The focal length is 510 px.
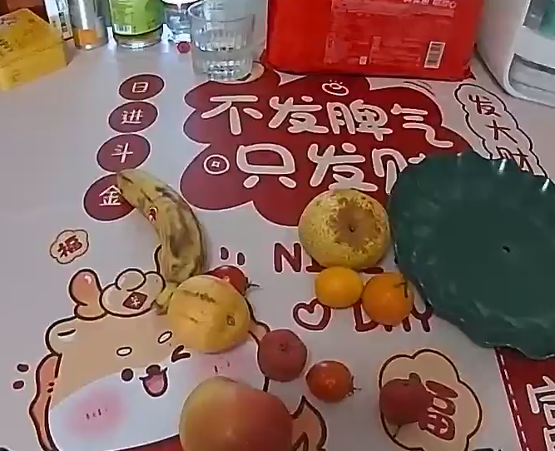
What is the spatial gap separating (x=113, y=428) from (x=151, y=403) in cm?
3.1

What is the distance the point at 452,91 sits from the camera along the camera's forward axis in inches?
25.80

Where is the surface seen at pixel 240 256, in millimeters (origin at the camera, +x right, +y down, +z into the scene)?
(-31, 26, 420)

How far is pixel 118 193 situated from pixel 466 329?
13.01 inches

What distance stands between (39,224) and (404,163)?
14.50 inches

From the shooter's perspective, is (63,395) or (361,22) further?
(361,22)

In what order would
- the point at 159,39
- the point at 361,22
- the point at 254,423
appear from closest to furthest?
the point at 254,423, the point at 361,22, the point at 159,39

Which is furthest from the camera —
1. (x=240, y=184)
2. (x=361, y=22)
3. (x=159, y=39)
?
(x=159, y=39)

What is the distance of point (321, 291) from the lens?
1.245ft

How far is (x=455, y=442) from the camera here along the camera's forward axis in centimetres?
32.0

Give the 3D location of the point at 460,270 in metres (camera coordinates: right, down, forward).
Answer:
(0.158, 0.035, 0.420)

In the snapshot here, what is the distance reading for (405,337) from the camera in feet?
1.242

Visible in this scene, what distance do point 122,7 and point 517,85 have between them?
55.1cm

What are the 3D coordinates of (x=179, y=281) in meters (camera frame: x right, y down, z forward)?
(-0.074, 0.042, 0.378)

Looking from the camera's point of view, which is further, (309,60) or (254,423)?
(309,60)

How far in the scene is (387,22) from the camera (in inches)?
23.23

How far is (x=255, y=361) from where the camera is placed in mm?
353

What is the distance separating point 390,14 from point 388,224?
0.307 m

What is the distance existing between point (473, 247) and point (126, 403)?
1.057 ft

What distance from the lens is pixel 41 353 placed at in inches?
13.46

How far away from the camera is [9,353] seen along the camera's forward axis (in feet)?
1.113

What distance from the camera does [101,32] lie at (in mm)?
669
